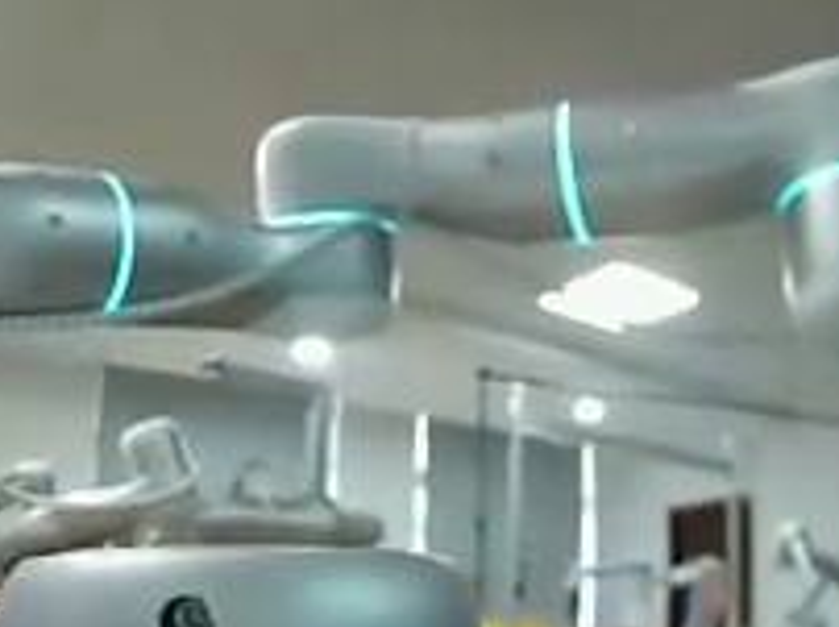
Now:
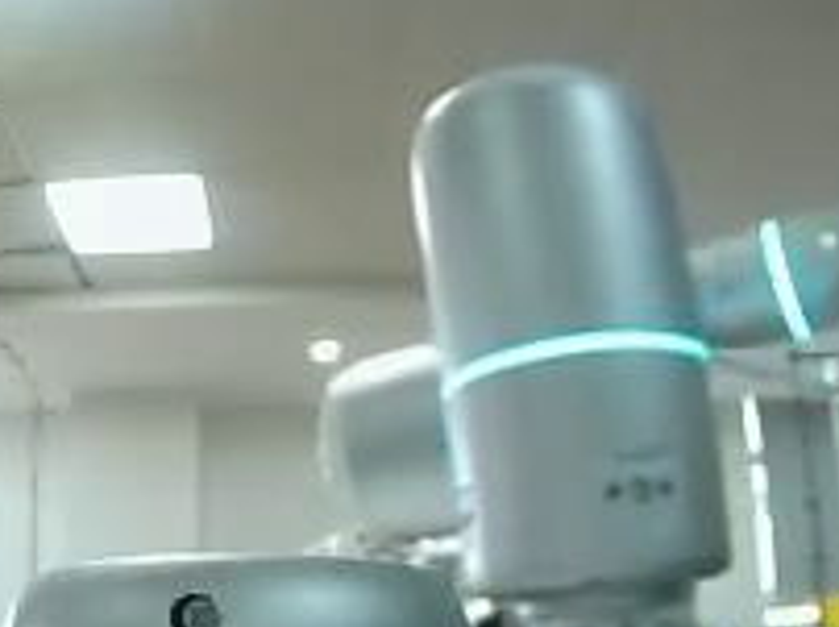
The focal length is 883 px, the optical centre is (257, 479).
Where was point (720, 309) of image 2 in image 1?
[483, 191]
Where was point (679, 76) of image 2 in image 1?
[428, 68]
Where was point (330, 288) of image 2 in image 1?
hidden
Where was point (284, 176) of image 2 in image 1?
out of view
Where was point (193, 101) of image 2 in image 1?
out of view
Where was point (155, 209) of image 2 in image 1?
out of view
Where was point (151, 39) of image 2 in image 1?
out of view
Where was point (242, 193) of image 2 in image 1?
out of view
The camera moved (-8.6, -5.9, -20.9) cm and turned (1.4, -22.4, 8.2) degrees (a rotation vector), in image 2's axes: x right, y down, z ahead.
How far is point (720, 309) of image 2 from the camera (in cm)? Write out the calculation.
In image 1: (483, 191)
Lens distortion: too large to triangulate
Estimated depth ≈ 68.3 cm
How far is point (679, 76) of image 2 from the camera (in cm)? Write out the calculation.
In image 1: (428, 68)
Lens distortion: too large to triangulate
Estimated depth ≈ 240.6 cm
